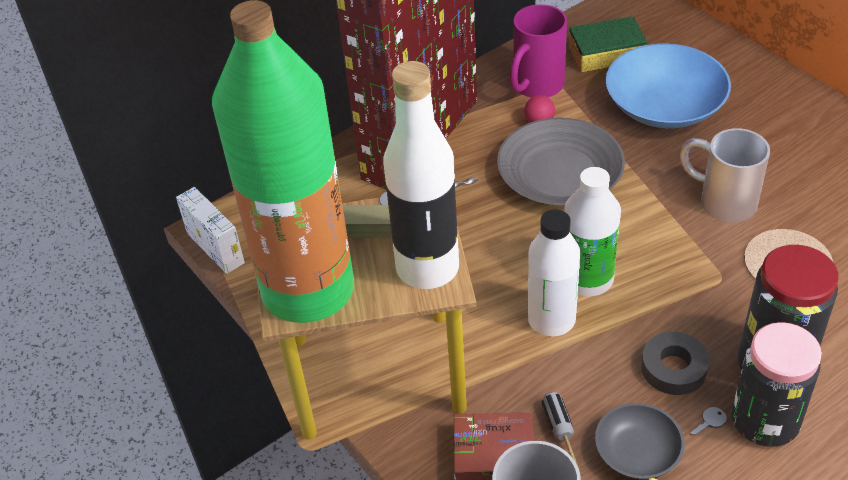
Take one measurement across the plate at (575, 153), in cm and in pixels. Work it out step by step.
Actual size ≈ 15.3 cm
Edges: (503, 177), (616, 141)
Size in the image = √((616 - 503)² + (177 - 141)²) = 119 px
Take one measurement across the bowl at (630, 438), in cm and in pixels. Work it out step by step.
Actual size ≈ 8.6 cm
Edges: (597, 427), (681, 455)
Size in the image = √((681 - 597)² + (455 - 427)²) = 89 px
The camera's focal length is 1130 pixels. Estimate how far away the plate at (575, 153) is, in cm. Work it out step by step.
Depth = focal length · actual size / size in the image = 1130 · 15.3 / 119 = 145.3 cm
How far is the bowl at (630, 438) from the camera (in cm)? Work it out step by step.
Depth = focal length · actual size / size in the image = 1130 · 8.6 / 89 = 109.2 cm
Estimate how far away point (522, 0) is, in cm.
195.5
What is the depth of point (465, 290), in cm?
104.5
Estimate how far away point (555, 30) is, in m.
1.493
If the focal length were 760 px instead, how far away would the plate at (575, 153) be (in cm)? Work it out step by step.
Depth = focal length · actual size / size in the image = 760 · 15.3 / 119 = 97.7 cm
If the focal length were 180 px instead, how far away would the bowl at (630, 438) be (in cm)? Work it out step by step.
Depth = focal length · actual size / size in the image = 180 · 8.6 / 89 = 17.4 cm
